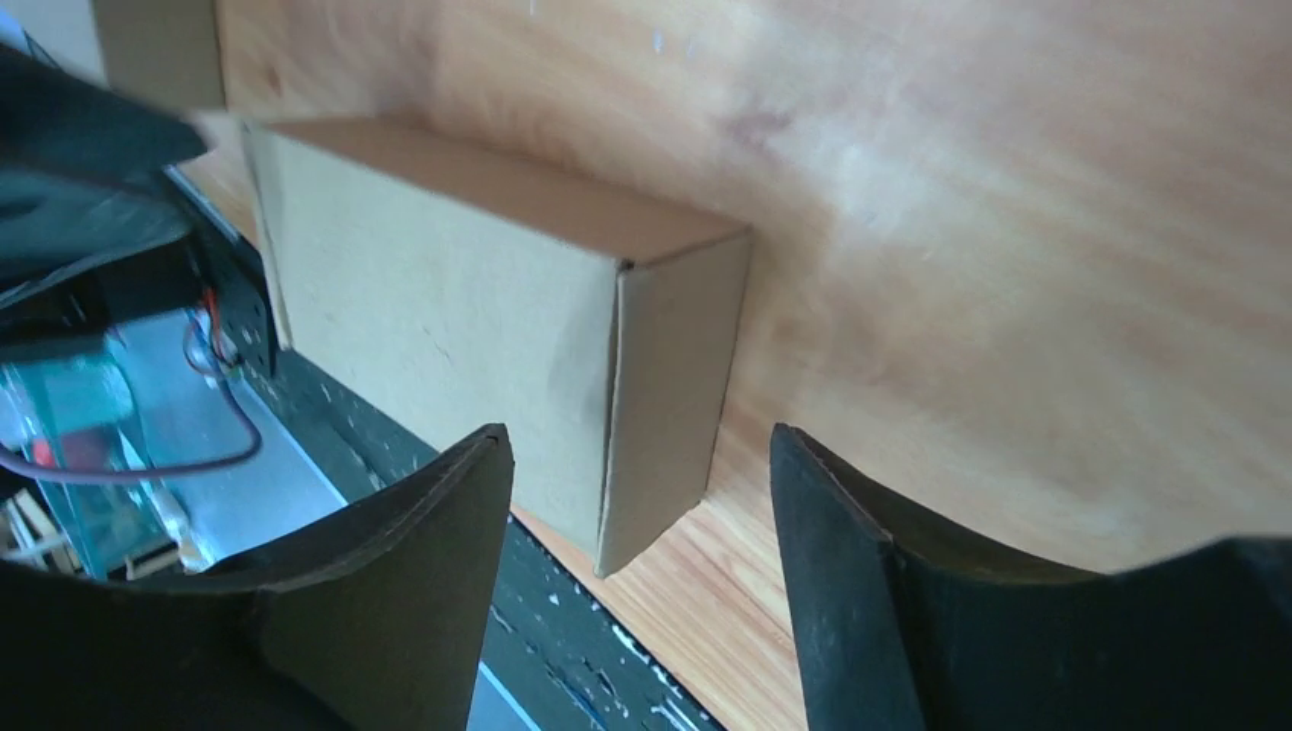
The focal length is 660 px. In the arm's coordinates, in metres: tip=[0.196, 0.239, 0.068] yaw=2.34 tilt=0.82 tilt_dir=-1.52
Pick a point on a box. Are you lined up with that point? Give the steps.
Box: at (505, 293)
Going straight down, the gripper lands at: (660, 414)
Error right in the picture ≈ -0.038 m
Error up in the picture ≈ 0.027 m
Picture right, in the arm's axes = (cos(yaw), sin(yaw)) = (cos(2.34), sin(2.34)) = (-0.696, 0.718)
Picture up, in the arm's axes = (-sin(yaw), cos(yaw)) = (-0.718, -0.696)
Move = error right × picture right + error up × picture up = -0.038 × (-0.696, 0.718) + 0.027 × (-0.718, -0.696) = (0.007, -0.046) m
Target = tip + move = (0.196, 0.239) + (0.007, -0.046) = (0.203, 0.193) m
Length of the move = √(0.007² + (-0.046)²) = 0.047 m
Lined up (within 0.02 m)? 0.047 ≥ 0.02, so no
